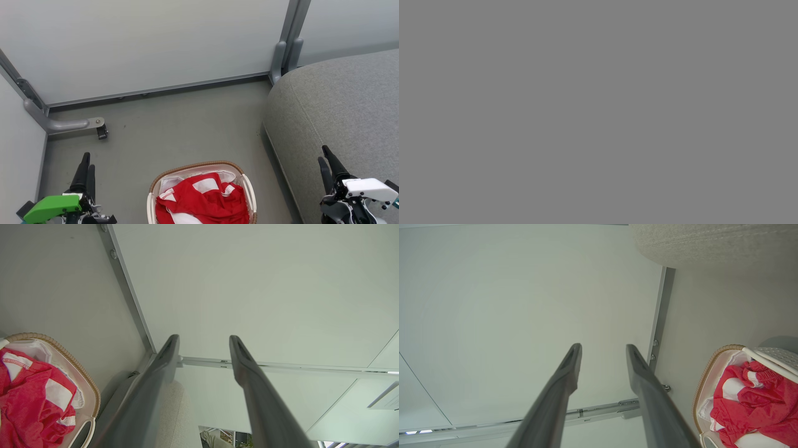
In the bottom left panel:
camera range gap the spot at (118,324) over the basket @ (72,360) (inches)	15
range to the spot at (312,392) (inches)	36
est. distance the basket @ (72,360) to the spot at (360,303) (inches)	39
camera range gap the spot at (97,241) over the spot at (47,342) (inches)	11
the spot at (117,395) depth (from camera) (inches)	27
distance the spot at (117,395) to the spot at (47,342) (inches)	18
